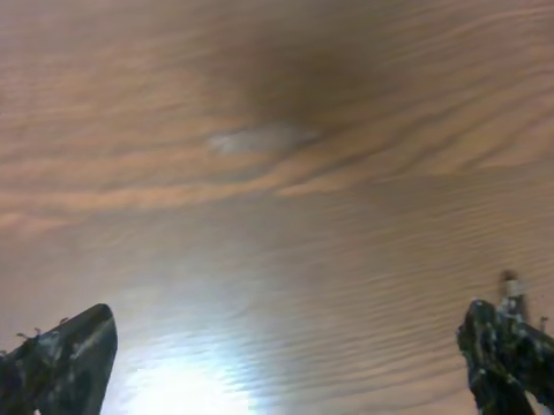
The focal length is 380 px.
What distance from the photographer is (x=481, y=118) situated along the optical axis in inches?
11.31

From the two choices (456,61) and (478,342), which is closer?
(478,342)

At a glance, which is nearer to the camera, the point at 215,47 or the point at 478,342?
the point at 478,342

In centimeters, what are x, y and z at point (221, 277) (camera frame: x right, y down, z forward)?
(-4.0, 5.0, 27.2)

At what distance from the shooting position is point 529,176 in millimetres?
285

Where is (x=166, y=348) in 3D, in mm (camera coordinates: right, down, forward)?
(-78, 101, 268)

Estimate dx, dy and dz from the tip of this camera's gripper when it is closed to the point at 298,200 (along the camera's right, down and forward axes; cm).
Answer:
(1.5, -4.0, 18.3)

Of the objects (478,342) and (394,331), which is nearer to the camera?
(478,342)

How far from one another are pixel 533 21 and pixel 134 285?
14.65 inches

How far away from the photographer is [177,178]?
0.908ft

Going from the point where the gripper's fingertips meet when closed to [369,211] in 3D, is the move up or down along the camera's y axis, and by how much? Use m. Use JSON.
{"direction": "up", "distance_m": 0.031}

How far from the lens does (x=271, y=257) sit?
27.5cm

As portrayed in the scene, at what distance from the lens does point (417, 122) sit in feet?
0.936

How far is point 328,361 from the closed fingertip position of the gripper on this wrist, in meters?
0.195

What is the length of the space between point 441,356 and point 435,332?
0.018 metres

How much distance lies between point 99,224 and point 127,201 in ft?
0.084

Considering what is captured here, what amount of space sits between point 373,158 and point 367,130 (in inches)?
0.85

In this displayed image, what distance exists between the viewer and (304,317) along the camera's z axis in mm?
272

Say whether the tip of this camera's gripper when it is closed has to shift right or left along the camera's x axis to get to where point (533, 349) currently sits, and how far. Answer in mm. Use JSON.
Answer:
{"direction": "right", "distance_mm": 50}

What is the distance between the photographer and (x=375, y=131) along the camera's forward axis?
0.284 metres

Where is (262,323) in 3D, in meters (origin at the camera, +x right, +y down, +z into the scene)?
(-0.010, 0.084, 0.271)

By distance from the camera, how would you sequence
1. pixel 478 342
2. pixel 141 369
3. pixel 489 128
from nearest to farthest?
pixel 478 342 → pixel 141 369 → pixel 489 128

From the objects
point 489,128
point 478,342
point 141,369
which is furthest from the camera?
point 489,128

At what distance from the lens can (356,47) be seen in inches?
11.36

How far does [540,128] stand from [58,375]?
1.123ft

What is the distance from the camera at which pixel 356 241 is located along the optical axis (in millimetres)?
277

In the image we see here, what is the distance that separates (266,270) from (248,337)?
49 millimetres
